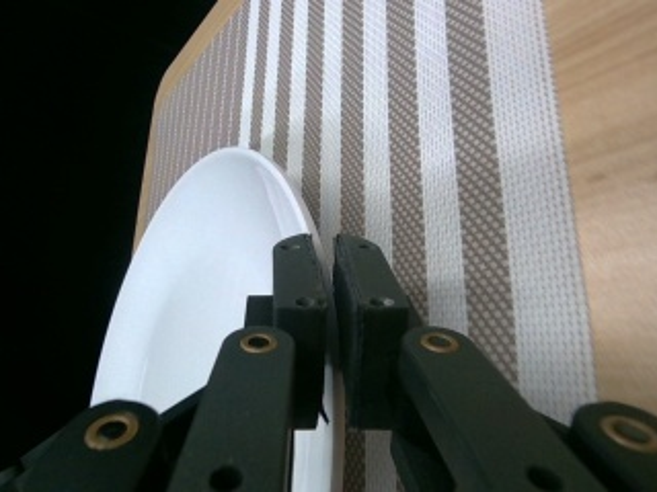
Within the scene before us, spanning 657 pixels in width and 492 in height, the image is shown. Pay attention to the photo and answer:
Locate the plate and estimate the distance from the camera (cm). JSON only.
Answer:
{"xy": [202, 277], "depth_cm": 20.9}

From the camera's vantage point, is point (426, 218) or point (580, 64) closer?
point (580, 64)

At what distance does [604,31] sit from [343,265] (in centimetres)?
7.3

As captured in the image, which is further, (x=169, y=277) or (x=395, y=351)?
(x=169, y=277)

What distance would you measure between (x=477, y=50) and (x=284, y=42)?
0.115 metres

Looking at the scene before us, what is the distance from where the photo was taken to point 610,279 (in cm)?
8.9

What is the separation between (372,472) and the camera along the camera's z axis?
0.122 meters

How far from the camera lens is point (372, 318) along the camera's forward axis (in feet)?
0.243

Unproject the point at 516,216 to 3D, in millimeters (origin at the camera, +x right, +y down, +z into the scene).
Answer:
(42, -7, 105)

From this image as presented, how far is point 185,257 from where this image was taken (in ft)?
0.717

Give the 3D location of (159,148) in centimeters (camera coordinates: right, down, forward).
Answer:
(-13.5, -7.8, 34.3)

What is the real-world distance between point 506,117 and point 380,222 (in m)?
0.044

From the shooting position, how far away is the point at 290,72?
199 mm

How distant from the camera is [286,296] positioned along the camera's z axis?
0.078 metres

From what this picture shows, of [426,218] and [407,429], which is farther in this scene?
[426,218]

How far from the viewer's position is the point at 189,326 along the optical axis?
210 mm

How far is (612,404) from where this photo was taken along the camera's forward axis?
0.199 ft

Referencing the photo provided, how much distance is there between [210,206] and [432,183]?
0.375ft
